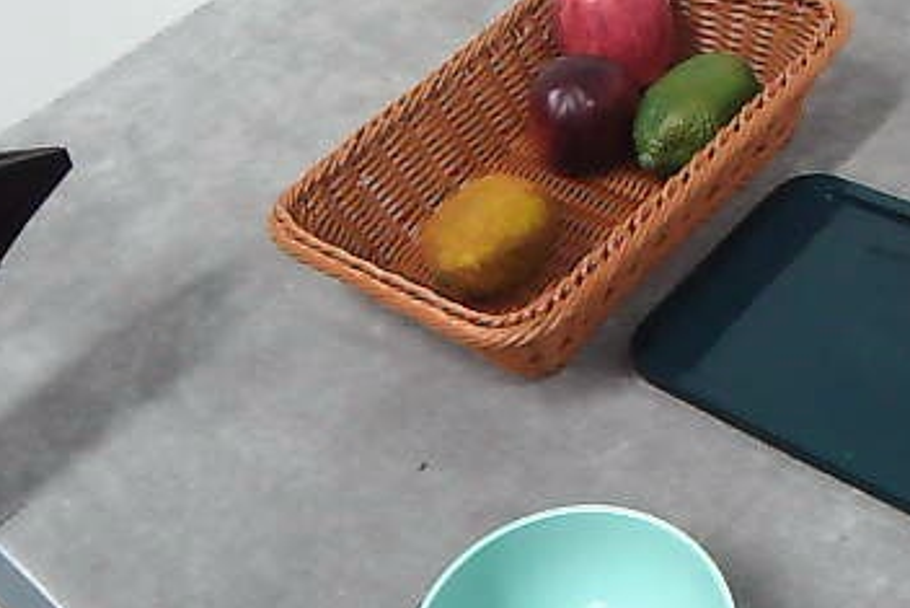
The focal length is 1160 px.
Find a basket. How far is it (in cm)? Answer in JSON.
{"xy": [350, 216], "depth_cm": 62.0}
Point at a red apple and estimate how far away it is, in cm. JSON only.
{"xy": [608, 6], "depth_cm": 63.8}
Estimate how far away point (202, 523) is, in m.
0.548
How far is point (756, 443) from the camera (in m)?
0.520
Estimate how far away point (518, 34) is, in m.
0.670
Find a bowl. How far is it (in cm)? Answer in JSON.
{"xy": [593, 578], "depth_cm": 44.7}
